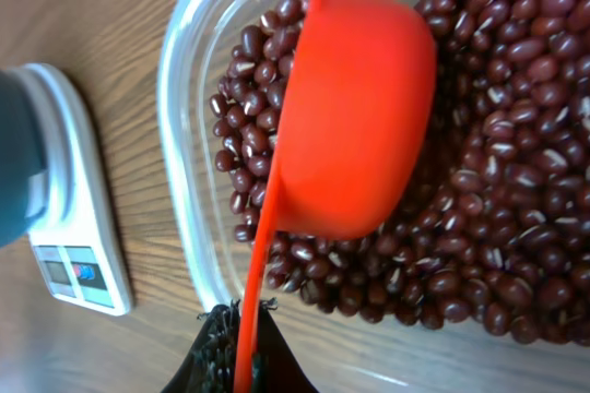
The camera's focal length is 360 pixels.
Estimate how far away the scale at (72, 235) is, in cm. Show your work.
True span ≈ 21.1 cm
Edge pixels: (34, 64), (90, 308)
Apparent span = √((90 - 34)² + (308 - 64)²) = 250 px
Depth = focal length · true span / apparent span = 360 · 21.1 / 250 = 30.4 cm
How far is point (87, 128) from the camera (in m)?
0.272
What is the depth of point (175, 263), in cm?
24.3
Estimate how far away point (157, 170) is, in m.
0.238
